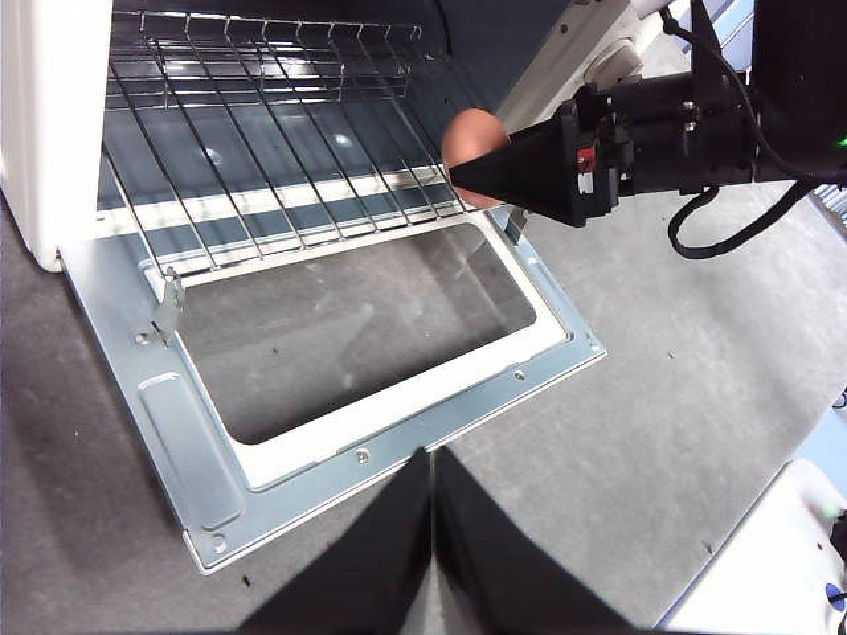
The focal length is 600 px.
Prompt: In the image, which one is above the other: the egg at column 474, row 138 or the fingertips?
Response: the egg at column 474, row 138

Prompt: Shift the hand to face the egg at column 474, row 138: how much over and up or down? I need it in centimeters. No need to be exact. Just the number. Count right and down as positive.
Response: [+2, -5]

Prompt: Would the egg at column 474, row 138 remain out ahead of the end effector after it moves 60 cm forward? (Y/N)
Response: N

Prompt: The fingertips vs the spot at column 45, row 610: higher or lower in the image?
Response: higher

